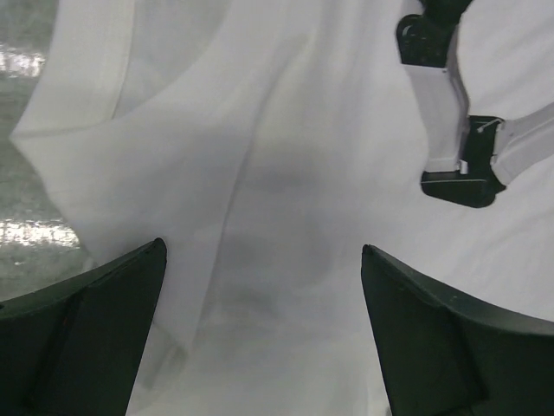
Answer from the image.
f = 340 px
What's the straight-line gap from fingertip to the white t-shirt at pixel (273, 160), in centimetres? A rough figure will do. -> Estimated at 5 centimetres.
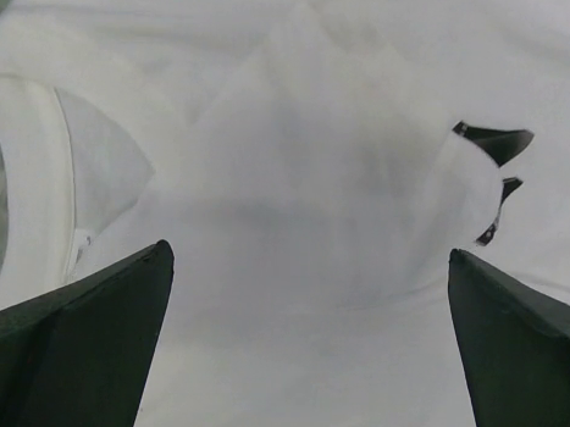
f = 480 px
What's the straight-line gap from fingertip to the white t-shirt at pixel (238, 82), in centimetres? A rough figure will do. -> Estimated at 13 centimetres.
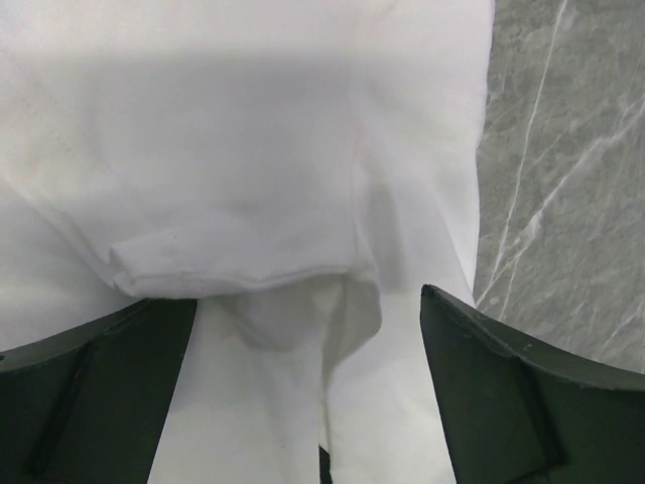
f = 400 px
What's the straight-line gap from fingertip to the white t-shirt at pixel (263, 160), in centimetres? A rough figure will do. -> Estimated at 5 centimetres.
